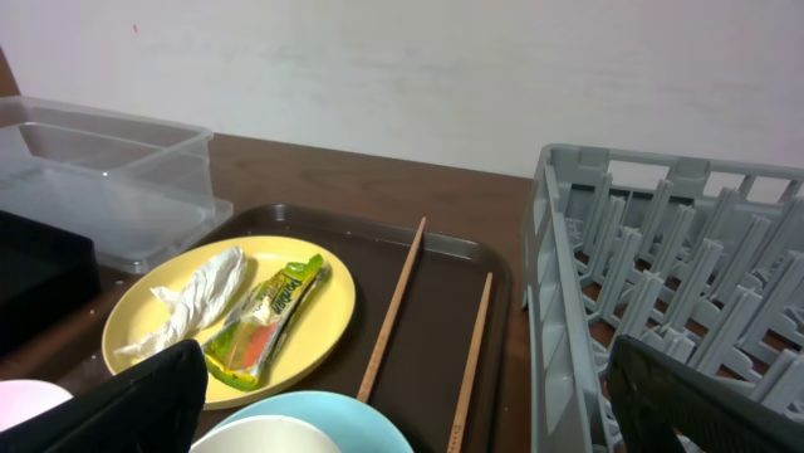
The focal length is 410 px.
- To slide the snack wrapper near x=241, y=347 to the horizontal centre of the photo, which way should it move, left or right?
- right
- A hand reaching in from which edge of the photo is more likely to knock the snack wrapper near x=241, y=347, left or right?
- left
